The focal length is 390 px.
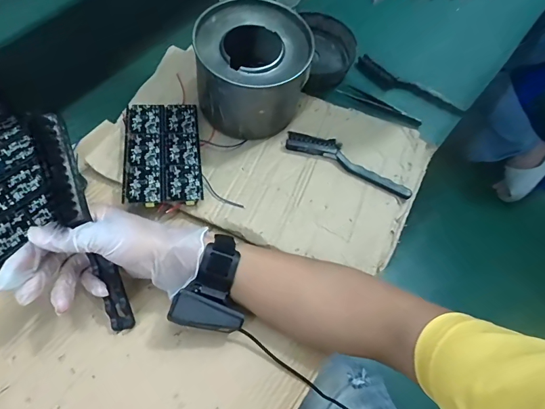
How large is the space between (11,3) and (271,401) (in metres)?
0.750

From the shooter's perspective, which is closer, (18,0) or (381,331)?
(381,331)

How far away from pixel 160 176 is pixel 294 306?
0.217m

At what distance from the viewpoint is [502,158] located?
1.383 meters

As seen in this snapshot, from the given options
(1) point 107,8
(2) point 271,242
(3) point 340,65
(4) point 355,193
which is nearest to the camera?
(2) point 271,242

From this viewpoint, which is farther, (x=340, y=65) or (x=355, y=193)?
(x=340, y=65)

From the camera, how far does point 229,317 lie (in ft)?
1.248

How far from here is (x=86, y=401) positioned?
366 mm

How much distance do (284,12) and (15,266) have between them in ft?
1.341

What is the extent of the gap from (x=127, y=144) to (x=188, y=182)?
9.5 cm

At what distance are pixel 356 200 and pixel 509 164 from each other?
1146mm

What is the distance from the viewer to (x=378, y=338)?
374mm

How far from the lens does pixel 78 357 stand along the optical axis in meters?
0.381

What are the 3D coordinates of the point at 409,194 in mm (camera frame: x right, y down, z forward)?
(170, -13, 494)

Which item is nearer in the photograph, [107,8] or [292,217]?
[292,217]

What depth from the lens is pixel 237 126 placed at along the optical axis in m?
0.495

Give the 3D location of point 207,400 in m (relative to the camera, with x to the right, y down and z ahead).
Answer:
(-0.064, 0.192, 0.376)

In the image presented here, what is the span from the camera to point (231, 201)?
467 millimetres

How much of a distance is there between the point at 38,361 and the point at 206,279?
187 millimetres

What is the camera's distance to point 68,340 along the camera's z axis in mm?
386

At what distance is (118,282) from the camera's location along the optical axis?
0.381 metres

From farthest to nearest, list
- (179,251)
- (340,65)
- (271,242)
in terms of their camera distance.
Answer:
1. (340,65)
2. (271,242)
3. (179,251)

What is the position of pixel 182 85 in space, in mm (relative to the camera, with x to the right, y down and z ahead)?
(-129, -170, 546)
